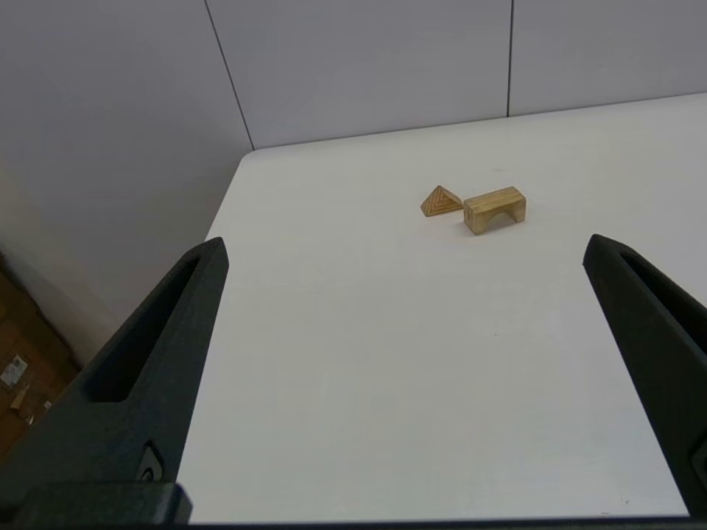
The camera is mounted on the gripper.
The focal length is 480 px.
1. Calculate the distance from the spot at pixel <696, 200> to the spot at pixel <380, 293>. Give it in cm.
36 cm
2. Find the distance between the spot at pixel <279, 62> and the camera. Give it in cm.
68 cm
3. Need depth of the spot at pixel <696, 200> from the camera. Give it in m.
0.49 m
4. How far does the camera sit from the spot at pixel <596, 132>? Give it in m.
0.64 m
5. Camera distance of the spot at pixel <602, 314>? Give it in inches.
16 in
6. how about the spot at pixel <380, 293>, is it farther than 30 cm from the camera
yes
